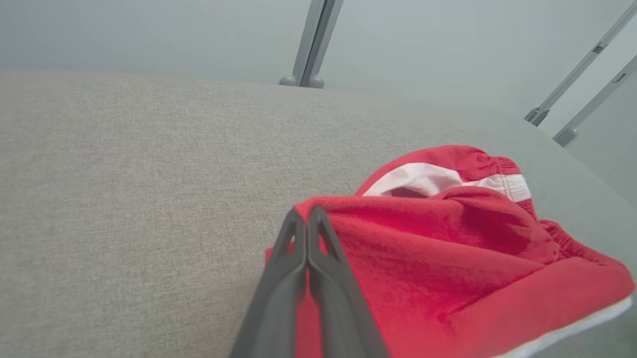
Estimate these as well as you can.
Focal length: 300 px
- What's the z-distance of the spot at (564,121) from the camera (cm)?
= 112.1
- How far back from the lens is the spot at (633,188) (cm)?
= 94.3
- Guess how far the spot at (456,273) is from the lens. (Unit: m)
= 0.173
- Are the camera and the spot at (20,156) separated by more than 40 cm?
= No.
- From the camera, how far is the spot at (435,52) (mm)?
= 795
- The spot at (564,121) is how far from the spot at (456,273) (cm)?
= 130.3
